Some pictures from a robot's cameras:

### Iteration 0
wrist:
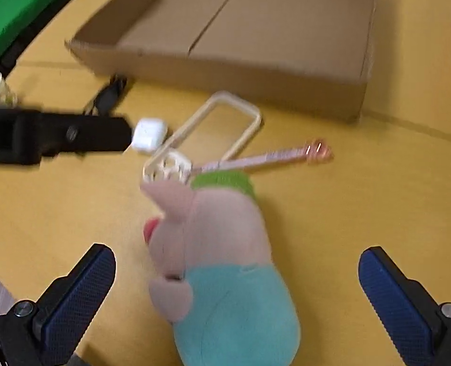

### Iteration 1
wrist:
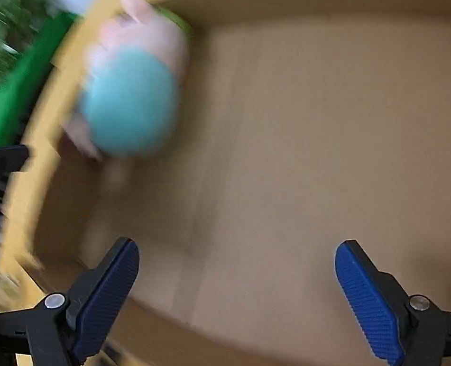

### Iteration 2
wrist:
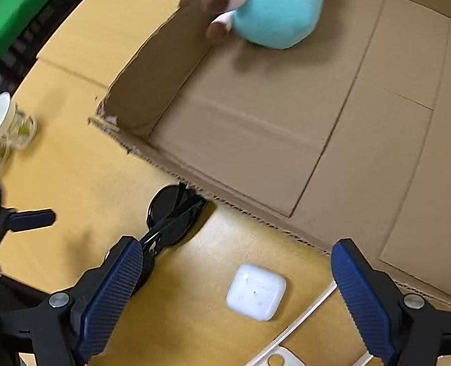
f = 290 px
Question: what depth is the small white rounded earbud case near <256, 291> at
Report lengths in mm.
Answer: 226

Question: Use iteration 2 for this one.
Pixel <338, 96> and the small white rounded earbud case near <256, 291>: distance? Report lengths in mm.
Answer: 199

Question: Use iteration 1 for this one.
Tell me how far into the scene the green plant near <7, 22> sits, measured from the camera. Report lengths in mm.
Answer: 762

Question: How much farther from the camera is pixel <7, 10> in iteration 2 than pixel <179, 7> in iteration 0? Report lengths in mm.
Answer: 184

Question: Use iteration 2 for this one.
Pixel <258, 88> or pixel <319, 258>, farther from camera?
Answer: pixel <258, 88>

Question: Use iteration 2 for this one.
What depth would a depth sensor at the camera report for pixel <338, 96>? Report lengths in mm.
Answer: 266

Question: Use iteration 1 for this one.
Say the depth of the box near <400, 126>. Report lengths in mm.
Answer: 198

